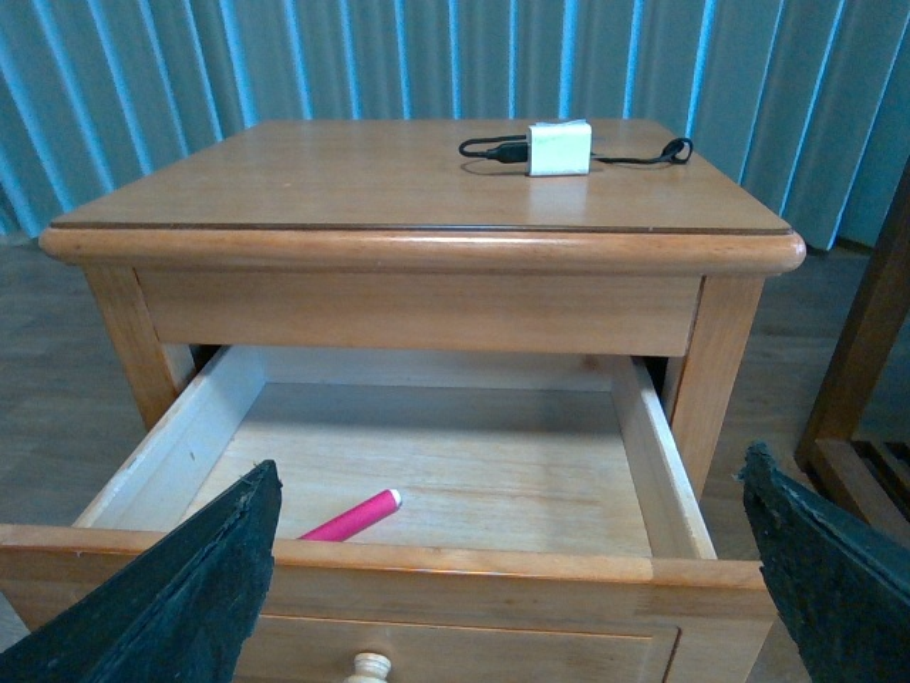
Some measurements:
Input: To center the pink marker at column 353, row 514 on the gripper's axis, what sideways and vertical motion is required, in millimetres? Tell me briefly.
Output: Roughly 82 mm left and 234 mm down.
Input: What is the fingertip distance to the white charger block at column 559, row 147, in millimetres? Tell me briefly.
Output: About 395 mm.
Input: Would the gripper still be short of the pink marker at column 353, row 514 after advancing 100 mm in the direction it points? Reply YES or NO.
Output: YES
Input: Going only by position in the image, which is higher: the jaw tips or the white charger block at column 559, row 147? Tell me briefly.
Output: The white charger block at column 559, row 147 is higher in the image.
